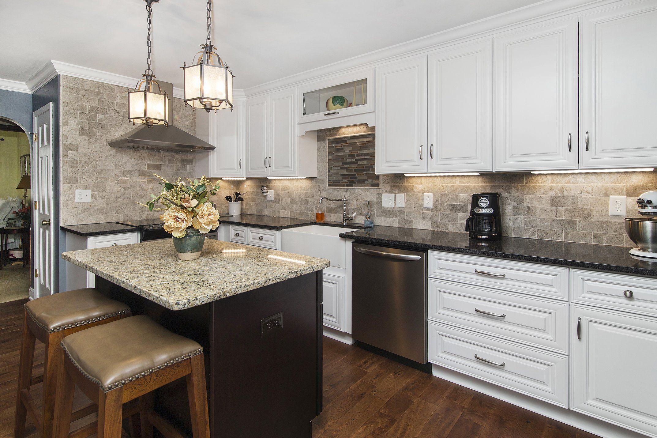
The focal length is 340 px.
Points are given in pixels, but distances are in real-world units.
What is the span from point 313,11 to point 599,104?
180 centimetres

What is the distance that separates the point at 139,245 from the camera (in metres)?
2.14

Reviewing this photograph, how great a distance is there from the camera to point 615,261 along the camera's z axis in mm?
1736

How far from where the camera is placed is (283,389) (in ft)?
5.15

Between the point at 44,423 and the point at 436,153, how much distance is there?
2.69 meters

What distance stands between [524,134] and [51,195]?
4170 millimetres

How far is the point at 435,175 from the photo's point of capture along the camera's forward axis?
2.81 m

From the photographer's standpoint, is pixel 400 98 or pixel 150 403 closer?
pixel 150 403

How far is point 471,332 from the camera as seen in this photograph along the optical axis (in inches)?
85.2

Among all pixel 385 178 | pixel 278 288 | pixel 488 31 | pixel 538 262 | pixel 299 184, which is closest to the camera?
pixel 278 288

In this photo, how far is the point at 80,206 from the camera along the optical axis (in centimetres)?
339

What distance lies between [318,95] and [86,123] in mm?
2329

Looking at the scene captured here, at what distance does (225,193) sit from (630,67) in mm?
4095

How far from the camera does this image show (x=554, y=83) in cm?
212

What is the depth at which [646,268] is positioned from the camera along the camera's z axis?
5.20ft

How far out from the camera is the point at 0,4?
216cm

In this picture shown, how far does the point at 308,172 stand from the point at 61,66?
250 centimetres

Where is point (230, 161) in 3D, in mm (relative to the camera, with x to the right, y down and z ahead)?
(-1173, -687, 4111)

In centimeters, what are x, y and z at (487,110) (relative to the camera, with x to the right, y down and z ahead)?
(108, -73, 235)

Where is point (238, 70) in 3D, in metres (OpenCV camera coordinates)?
(-0.88, -1.44, 3.34)

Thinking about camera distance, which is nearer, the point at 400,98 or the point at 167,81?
the point at 400,98

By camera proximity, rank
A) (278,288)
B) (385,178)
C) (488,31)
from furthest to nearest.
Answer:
(385,178)
(488,31)
(278,288)
